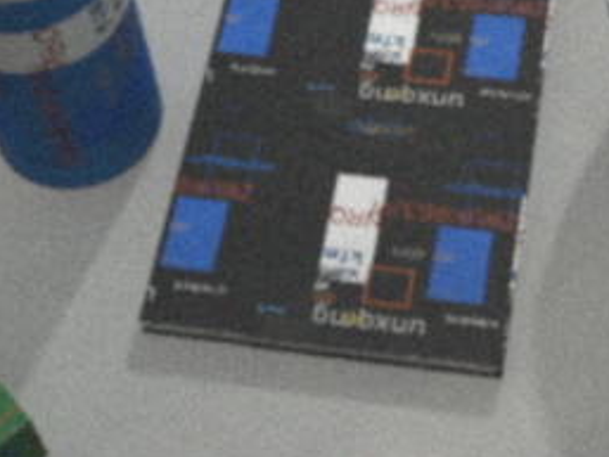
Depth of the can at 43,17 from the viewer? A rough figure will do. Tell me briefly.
The camera is 58 cm from the can at 43,17.

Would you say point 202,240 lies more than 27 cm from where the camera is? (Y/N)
Y

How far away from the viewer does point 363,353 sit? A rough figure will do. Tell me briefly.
62 cm.

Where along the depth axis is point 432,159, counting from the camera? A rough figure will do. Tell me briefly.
Roughly 65 cm from the viewpoint.

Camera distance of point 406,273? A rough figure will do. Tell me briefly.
I'd estimate 63 cm.

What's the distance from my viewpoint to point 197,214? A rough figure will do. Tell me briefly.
It's roughly 65 cm from the lens.

